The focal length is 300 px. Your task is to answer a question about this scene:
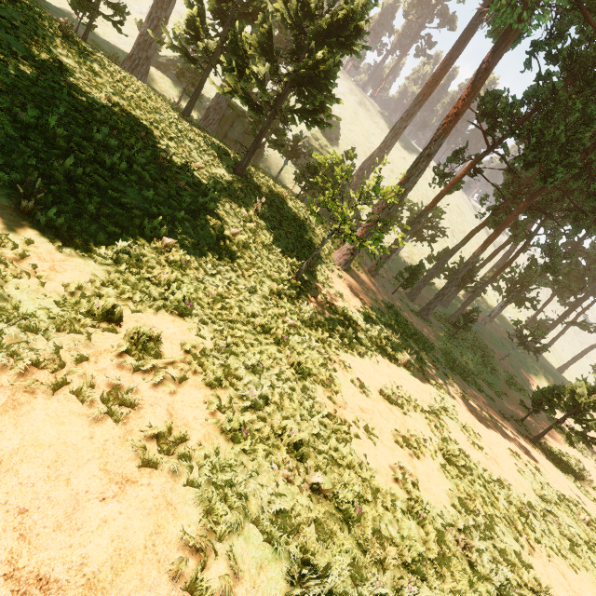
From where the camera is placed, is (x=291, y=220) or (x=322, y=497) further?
(x=291, y=220)

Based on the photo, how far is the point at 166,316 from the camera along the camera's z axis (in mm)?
6453

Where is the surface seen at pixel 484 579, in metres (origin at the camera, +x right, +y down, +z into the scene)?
(3.40, 5.14, 5.43)

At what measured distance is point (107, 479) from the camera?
330cm

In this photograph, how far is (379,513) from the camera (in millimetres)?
5242

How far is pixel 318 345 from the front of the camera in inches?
400

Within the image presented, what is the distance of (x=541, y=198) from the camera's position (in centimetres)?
2712

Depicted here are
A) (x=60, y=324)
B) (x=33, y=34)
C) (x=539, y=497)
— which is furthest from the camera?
(x=33, y=34)

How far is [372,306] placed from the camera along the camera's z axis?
1734 cm

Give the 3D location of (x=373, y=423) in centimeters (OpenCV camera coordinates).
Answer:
(200, 330, 785)

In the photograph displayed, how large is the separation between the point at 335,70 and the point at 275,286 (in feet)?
30.0

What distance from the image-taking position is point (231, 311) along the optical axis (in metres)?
8.23

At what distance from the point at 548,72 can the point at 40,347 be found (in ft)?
87.4

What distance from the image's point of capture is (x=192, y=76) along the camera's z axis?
95.8 feet

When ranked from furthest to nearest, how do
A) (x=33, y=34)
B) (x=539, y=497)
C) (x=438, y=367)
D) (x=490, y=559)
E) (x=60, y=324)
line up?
(x=438, y=367), (x=33, y=34), (x=539, y=497), (x=490, y=559), (x=60, y=324)

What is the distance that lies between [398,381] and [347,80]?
90160 millimetres

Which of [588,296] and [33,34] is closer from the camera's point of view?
[33,34]

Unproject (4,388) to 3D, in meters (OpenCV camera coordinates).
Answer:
(-3.36, 1.04, 3.41)

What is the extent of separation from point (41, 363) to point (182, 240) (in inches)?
237

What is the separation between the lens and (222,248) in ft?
33.7

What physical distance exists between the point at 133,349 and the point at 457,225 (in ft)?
266

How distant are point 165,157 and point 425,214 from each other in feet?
58.6

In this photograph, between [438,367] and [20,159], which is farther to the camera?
[438,367]
